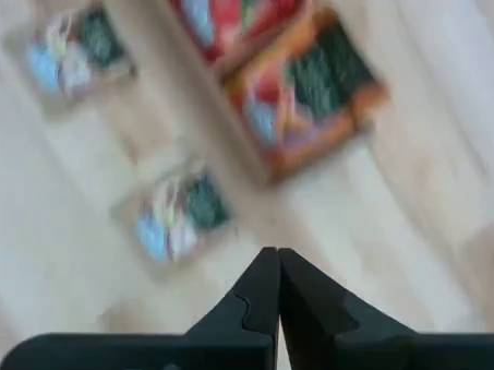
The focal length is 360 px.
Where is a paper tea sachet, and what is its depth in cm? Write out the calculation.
Location: (71, 54)
Endpoints: (28, 76), (117, 34)
Size in the image = √((117 - 28)² + (76 - 34)²) = 98 px
True size ≈ 7.0 cm
Depth = focal length · true size / size in the image = 360 · 7.0 / 98 = 25.7 cm
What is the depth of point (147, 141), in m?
0.259
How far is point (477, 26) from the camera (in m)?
0.271
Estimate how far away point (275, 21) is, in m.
0.200
